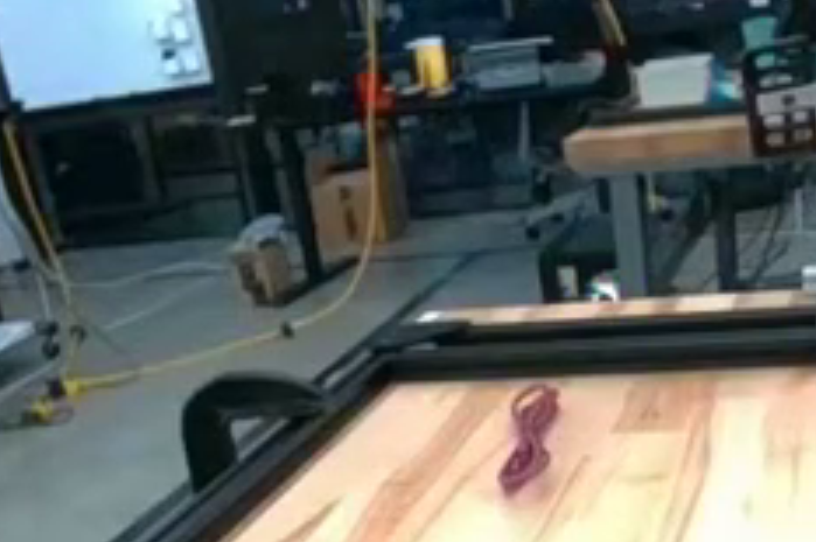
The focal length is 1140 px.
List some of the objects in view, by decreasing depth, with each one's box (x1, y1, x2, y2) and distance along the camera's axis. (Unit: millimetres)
cardboard box: [312, 147, 406, 262], 5101 mm
cardboard box: [231, 238, 294, 308], 4760 mm
black computer tower: [536, 217, 616, 304], 2826 mm
dark red cable bundle: [497, 385, 560, 497], 723 mm

